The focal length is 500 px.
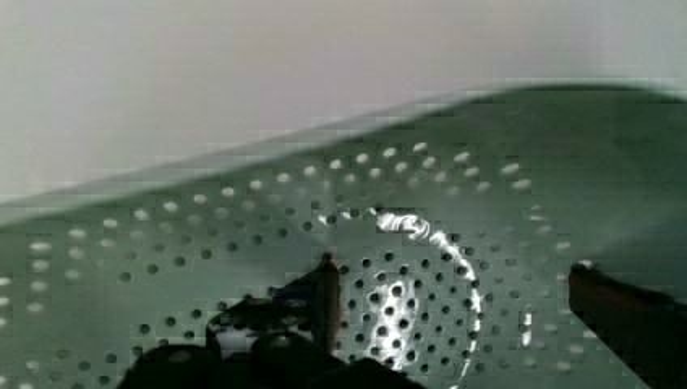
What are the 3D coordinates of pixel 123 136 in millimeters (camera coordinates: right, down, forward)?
(-86, -20, 189)

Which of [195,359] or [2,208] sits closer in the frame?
[195,359]

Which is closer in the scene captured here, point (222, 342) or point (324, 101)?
point (222, 342)

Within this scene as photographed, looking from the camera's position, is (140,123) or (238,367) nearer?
(238,367)

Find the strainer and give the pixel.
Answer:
(452, 195)

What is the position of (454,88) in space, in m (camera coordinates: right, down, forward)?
(0.038, -0.038, 0.188)

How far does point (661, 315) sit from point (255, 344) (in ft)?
0.322

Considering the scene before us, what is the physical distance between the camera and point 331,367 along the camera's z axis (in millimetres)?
95

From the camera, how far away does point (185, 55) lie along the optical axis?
0.612 feet

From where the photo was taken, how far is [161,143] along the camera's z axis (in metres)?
0.189

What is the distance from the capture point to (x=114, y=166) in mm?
189

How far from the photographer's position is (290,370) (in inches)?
3.69

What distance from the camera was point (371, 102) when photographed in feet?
0.613

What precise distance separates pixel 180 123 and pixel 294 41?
0.053 meters

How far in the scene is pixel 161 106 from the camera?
18.8 cm

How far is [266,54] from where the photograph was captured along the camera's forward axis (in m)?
0.186

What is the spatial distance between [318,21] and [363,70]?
0.025 m

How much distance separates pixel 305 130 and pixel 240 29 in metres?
0.044
